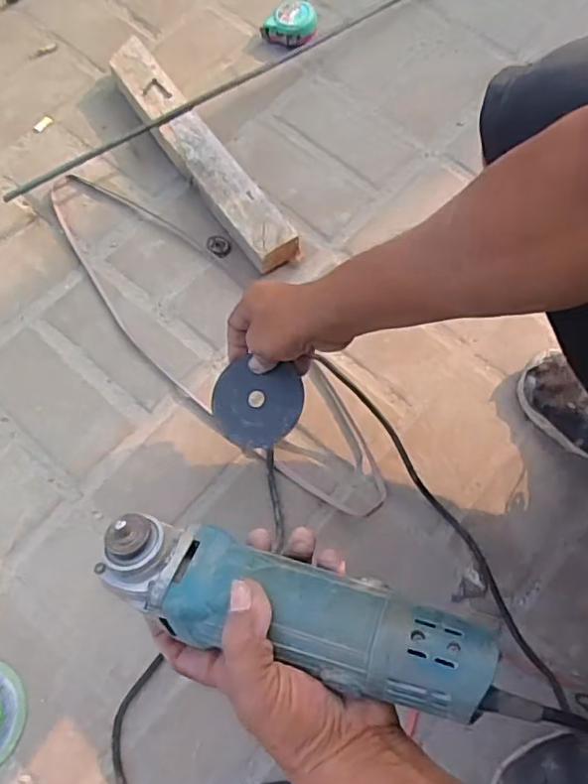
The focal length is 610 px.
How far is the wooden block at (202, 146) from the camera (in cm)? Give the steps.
Opposite edges: (119, 48), (288, 263)
Real size ≈ 36.0 cm
Size in the image = √((288 - 119)² + (263 - 48)²) = 273 px
Depth = focal length × real size / size in the image = 610 × 36.0 / 273 = 80.4 cm
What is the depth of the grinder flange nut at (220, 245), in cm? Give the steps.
Opposite edges: (206, 246), (232, 246)
Real size ≈ 3.3 cm
Size in the image = 232 - 206 = 26 px
Depth = focal length × real size / size in the image = 610 × 3.3 / 26 = 77.4 cm
